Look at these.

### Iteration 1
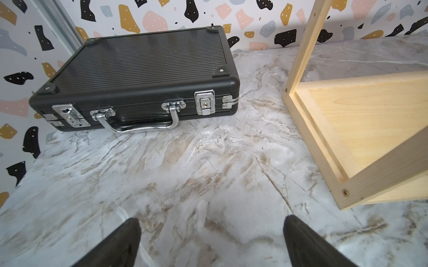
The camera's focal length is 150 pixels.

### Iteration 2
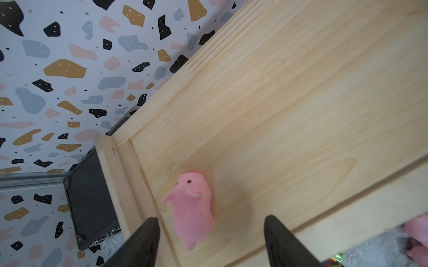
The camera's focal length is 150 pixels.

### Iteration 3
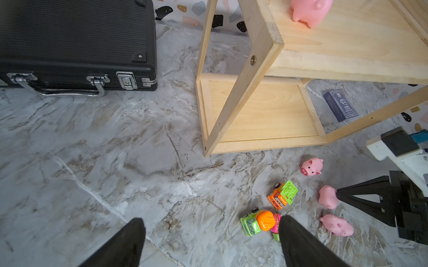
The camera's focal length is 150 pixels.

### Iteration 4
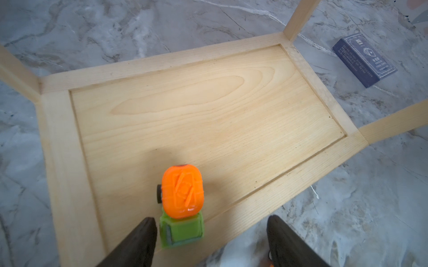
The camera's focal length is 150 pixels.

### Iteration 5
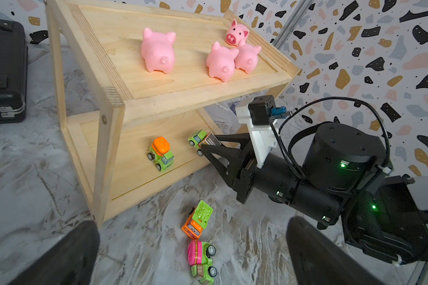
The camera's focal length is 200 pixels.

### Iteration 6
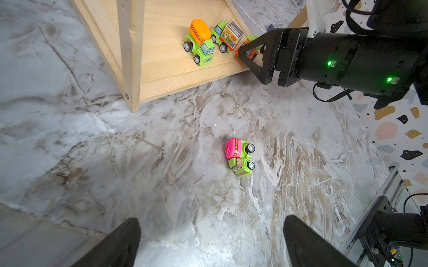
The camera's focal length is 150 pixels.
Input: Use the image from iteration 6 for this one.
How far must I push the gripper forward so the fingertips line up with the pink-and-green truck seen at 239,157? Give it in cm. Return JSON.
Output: {"answer_cm": 11.5}
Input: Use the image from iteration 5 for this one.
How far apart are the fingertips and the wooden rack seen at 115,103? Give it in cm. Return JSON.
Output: {"answer_cm": 8.2}
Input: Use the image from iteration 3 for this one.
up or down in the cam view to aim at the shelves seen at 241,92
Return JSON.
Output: {"answer": "up"}
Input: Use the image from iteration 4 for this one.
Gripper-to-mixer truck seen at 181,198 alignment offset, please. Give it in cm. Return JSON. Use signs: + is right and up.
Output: {"right_cm": -1.7, "up_cm": 2.0}
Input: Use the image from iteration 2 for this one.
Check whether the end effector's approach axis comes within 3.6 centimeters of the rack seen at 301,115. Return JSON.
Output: {"answer": false}
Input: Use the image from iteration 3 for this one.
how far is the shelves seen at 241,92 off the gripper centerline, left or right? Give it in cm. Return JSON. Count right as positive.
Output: {"right_cm": 2.7}
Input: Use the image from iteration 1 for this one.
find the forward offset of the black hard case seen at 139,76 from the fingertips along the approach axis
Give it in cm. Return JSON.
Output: {"answer_cm": 17.8}
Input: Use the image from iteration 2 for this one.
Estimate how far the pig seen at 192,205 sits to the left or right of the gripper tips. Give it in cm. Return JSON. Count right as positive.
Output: {"right_cm": -1.4}
